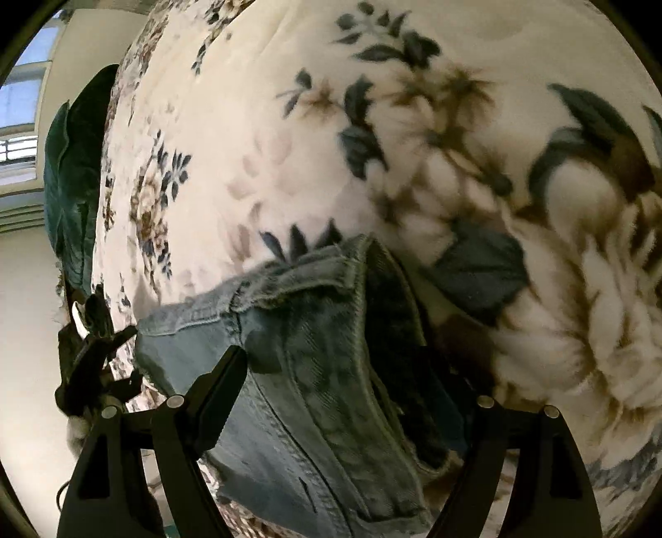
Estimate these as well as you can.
Prompt: How far off is the spot at pixel (480, 341) from whoever took this picture in mm? Use a full sentence.
Response: The camera is separated from the spot at pixel (480, 341) by 107 mm.

Prompt: What depth does the camera see the spot at pixel (199, 100) at in mm? Use a full sentence.
Response: The range from the camera to the spot at pixel (199, 100) is 206 mm.

Prompt: depth check: the spot at pixel (328, 136) vs the spot at pixel (498, 144), which is farther
Use a full sentence.
Response: Of the spot at pixel (328, 136) and the spot at pixel (498, 144), the more remote from the camera is the spot at pixel (328, 136).

Prompt: If I'm looking through this camera, how far away is the spot at pixel (313, 101) in mm? Use a full sentence.
Response: The distance from the camera to the spot at pixel (313, 101) is 134 mm.

Prompt: Which is farther out, the spot at pixel (398, 220) or the spot at pixel (536, 218)? Use a full sentence.
Response: Comparing the spot at pixel (536, 218) and the spot at pixel (398, 220), the more distant object is the spot at pixel (398, 220).

Prompt: Distance from the spot at pixel (398, 220) to the spot at pixel (480, 341) in mm? Use a full sentence.
Response: The spot at pixel (480, 341) and the spot at pixel (398, 220) sit about 72 mm from each other.

